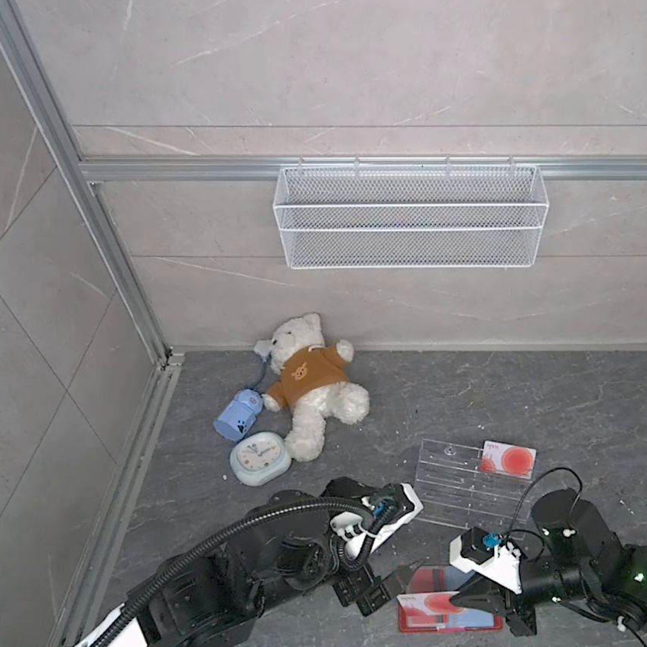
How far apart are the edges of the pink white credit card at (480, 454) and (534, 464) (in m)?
0.091
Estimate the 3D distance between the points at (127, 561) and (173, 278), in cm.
55.1
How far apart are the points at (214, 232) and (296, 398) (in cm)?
34.5
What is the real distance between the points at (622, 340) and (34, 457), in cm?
116.1
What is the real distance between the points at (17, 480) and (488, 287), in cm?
88.3
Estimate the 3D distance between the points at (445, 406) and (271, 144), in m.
0.572
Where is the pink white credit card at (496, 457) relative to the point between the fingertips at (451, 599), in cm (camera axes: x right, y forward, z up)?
9.6, 21.7, 16.1
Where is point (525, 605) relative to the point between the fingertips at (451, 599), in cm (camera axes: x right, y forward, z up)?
8.1, -6.3, 1.6
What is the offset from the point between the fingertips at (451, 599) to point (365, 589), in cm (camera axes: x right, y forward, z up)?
-10.1, -16.5, 7.0
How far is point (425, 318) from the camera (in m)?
1.214
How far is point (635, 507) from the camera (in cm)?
99.0
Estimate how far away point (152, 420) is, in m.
1.146
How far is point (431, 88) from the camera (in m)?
0.846
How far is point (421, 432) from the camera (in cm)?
109.2
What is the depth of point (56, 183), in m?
0.907
